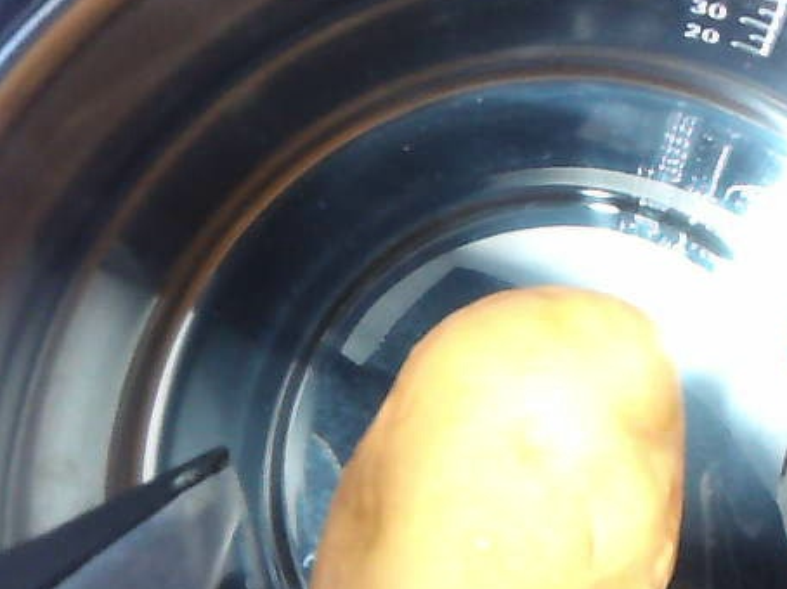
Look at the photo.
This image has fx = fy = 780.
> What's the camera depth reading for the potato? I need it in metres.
0.111
